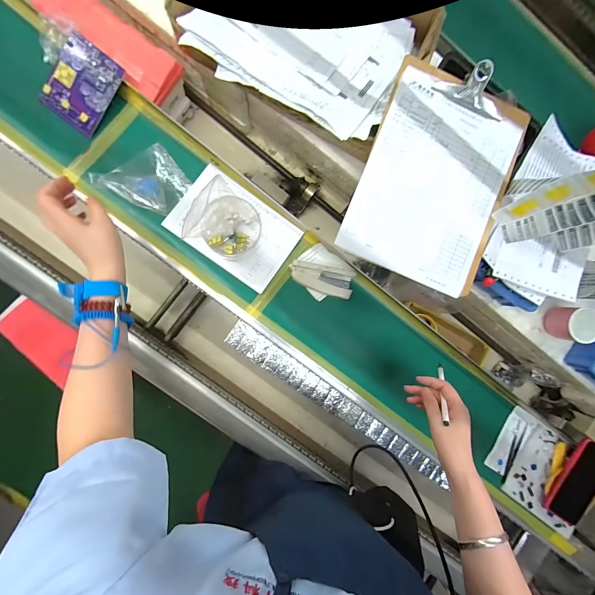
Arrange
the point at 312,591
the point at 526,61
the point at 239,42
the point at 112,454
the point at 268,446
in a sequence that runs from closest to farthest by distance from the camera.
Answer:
1. the point at 312,591
2. the point at 112,454
3. the point at 239,42
4. the point at 268,446
5. the point at 526,61

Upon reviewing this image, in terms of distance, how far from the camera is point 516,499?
555mm

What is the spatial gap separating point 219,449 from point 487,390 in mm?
696

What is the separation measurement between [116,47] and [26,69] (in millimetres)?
375

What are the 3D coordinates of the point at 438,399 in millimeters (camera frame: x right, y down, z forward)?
(211, 153, 411)

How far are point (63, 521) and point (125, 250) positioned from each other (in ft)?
1.54

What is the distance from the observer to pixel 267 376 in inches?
23.93

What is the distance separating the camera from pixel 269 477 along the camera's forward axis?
0.43 metres

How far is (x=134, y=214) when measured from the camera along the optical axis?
0.47 metres

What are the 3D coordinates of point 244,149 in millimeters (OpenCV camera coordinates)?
(-114, -322, 596)

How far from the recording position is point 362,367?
0.55 meters

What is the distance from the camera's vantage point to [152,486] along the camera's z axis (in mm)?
245

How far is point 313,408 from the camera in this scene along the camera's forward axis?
0.62 m

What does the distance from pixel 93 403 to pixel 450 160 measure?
57.1cm

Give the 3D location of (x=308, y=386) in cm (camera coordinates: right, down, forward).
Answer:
(2.4, 20.1, 62.1)

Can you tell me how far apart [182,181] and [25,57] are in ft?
1.82

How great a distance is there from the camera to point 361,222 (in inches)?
15.81

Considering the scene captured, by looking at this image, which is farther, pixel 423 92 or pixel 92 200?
pixel 423 92

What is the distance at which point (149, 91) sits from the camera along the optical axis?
0.47m

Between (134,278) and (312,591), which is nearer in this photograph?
(312,591)

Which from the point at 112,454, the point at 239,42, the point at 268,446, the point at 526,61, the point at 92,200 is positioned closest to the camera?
the point at 112,454

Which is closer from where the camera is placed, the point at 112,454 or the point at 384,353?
the point at 112,454

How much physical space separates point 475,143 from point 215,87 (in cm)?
46.3
